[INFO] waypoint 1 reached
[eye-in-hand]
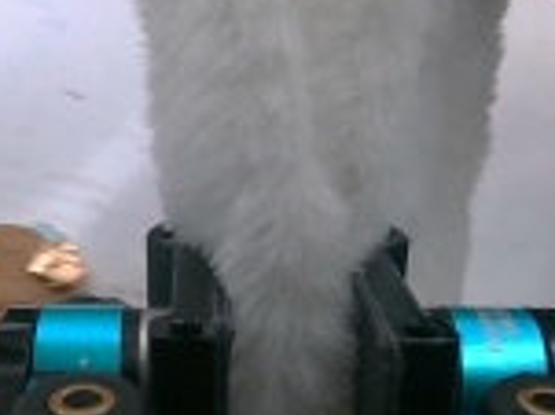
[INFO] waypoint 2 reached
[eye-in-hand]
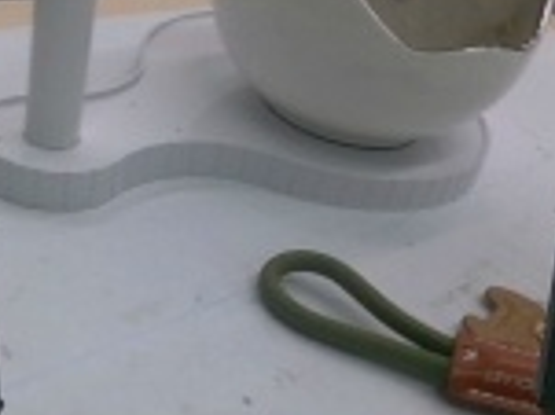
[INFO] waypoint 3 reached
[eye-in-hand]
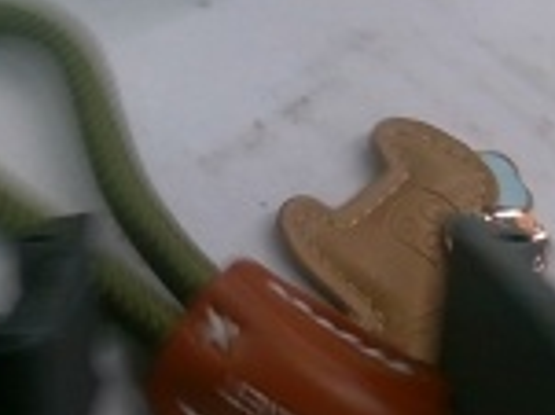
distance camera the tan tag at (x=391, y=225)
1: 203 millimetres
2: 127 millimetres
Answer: 2
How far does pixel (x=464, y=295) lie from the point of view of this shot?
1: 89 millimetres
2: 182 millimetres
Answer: 1
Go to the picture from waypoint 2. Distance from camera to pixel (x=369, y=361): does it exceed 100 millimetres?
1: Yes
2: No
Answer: 1
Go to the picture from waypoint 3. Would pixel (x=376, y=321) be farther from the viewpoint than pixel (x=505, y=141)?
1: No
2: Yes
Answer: 1
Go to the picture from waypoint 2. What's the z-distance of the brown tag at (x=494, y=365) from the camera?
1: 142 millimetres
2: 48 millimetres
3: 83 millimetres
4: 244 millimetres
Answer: 4
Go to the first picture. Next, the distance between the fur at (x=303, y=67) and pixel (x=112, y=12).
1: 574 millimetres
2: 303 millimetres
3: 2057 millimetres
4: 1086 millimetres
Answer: 2
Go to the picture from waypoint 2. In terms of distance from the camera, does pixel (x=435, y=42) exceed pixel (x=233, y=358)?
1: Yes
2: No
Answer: 1
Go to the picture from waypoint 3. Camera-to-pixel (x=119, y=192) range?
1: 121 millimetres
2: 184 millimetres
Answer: 1
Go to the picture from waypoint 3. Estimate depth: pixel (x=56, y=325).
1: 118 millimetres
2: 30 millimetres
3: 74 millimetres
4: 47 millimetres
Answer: 3
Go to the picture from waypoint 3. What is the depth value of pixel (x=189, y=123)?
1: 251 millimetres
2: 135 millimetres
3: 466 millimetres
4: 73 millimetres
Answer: 2
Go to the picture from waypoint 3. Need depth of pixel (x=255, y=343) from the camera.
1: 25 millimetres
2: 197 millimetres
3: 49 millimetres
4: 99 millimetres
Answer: 4
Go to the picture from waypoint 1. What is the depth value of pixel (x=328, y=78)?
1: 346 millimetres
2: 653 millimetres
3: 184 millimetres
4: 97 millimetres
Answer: 4
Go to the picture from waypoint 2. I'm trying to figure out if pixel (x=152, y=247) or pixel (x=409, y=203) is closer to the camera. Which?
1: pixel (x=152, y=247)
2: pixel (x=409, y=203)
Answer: 1
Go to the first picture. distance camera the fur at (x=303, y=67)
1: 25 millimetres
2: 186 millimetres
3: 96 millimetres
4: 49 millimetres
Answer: 3
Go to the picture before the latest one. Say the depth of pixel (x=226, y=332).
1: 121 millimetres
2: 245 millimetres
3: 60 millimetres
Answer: 2
